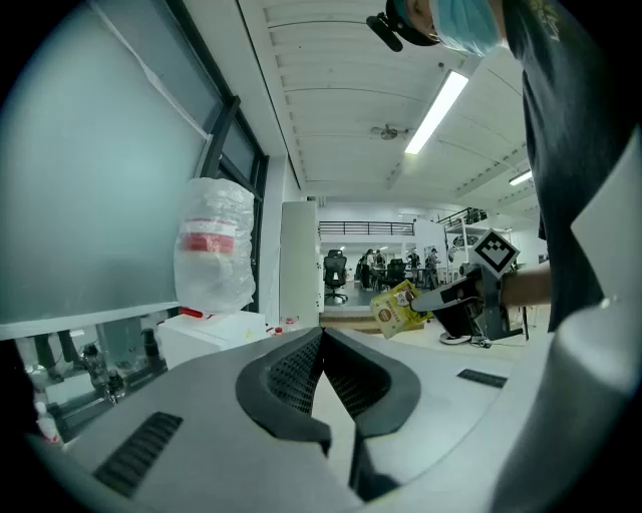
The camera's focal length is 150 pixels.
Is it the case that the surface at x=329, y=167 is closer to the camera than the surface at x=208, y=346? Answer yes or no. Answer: No.
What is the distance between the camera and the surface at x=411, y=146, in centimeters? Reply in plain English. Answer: 148cm or so.
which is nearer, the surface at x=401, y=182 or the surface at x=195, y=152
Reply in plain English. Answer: That would be the surface at x=195, y=152.
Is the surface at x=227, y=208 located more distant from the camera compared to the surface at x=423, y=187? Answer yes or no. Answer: No.
